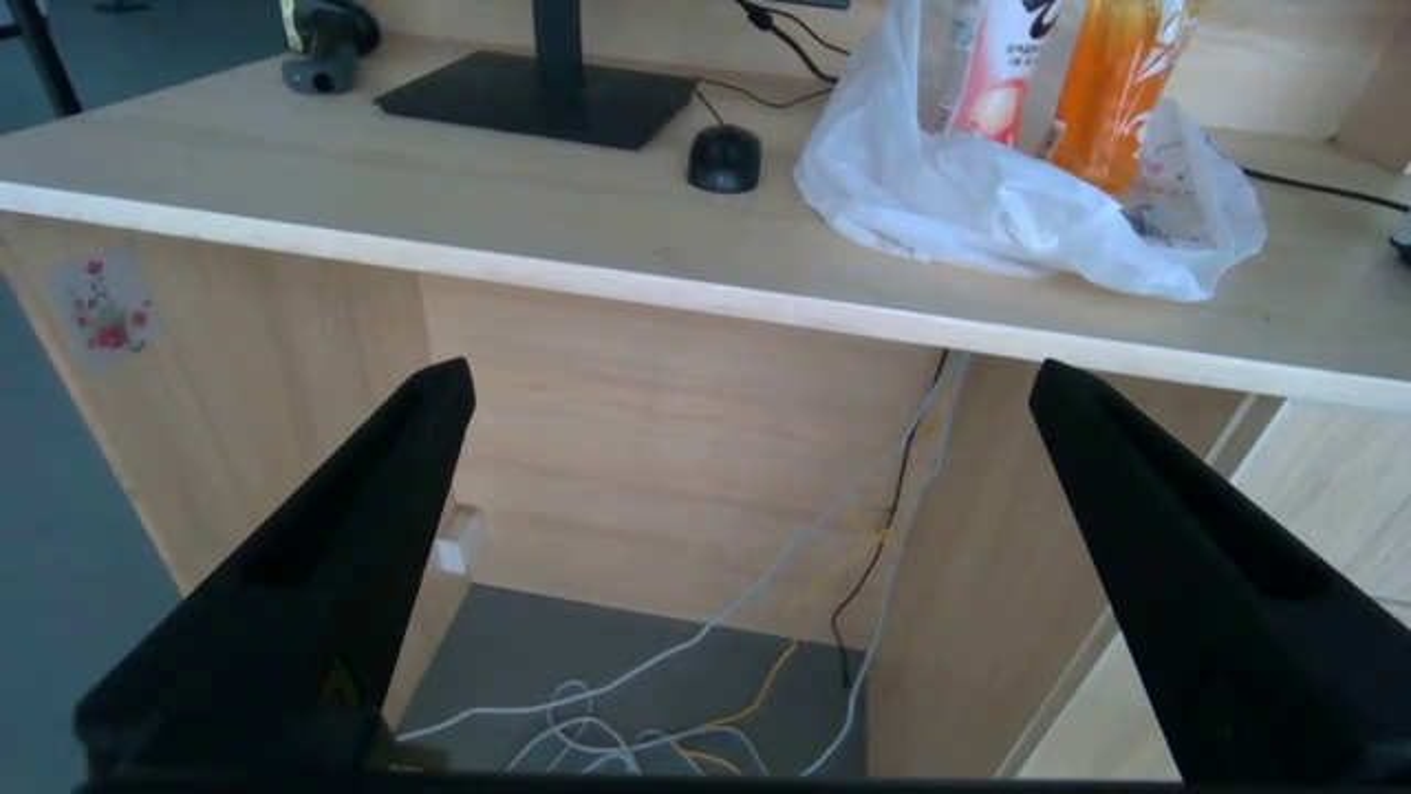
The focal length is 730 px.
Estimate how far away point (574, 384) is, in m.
1.067
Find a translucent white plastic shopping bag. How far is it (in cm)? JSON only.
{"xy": [938, 197], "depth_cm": 42.7}
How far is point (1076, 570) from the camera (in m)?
0.585
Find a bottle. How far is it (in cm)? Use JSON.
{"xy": [1134, 36], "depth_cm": 46.9}
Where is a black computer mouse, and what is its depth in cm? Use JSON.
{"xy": [722, 173], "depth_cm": 50.9}
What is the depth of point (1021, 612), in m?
0.677
